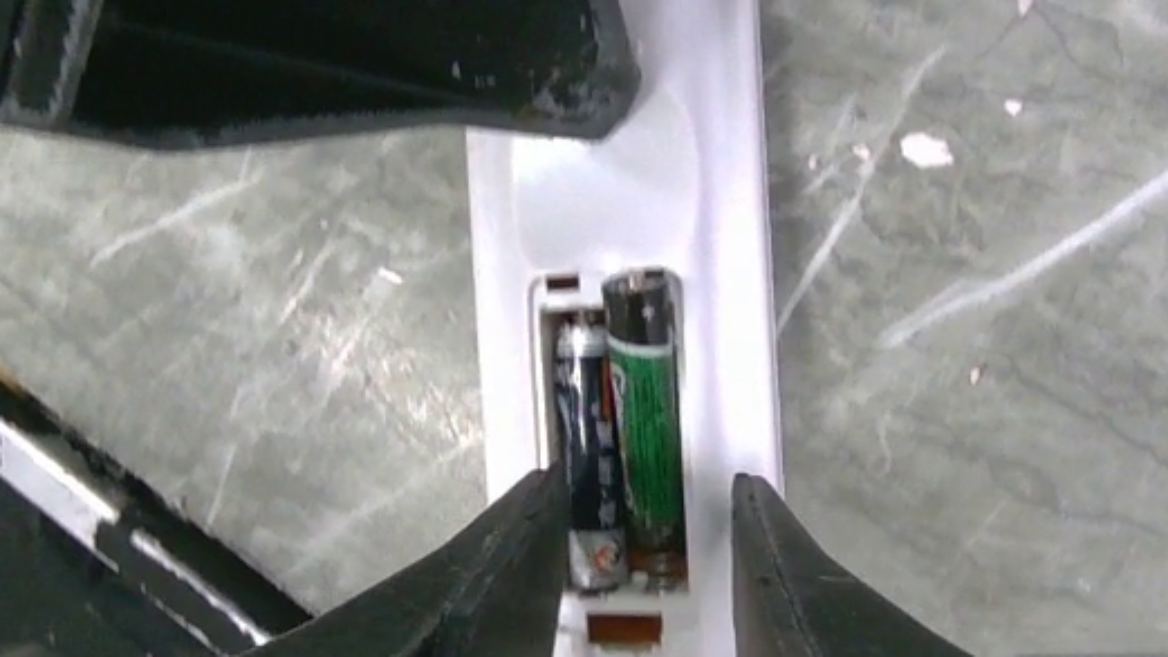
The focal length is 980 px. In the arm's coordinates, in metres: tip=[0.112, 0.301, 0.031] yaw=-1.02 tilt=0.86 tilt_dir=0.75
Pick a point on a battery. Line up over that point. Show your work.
Battery: pixel (586, 400)
Where the gripper would land: (644, 492)
Error right in the picture ≈ -0.009 m
Error up in the picture ≈ 0.014 m
Picture right, in the arm's axes = (cos(yaw), sin(yaw)) = (cos(-1.02), sin(-1.02)) = (0.523, -0.852)
Picture up, in the arm's axes = (-sin(yaw), cos(yaw)) = (0.852, 0.523)
Move = error right × picture right + error up × picture up = -0.009 × (0.523, -0.852) + 0.014 × (0.852, 0.523) = (0.007, 0.015) m
Target = tip + move = (0.112, 0.301) + (0.007, 0.015) = (0.119, 0.316) m
Length of the move = √(0.007² + 0.015²) = 0.017 m
Lined up to begin with (within 0.02 m)? 0.017 < 0.02, so yes
